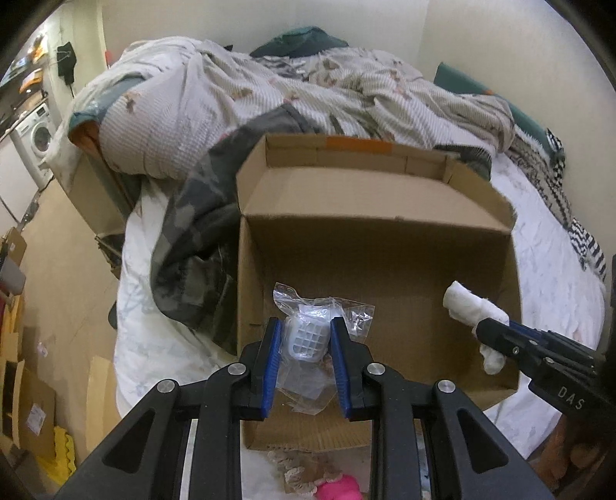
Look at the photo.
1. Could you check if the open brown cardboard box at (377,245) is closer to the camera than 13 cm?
No
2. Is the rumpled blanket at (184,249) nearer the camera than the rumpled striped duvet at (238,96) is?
Yes
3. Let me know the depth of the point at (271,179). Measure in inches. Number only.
10.3
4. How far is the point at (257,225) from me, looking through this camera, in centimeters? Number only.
18.8
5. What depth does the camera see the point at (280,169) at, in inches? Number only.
11.9
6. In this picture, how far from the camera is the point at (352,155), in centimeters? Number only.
31.5
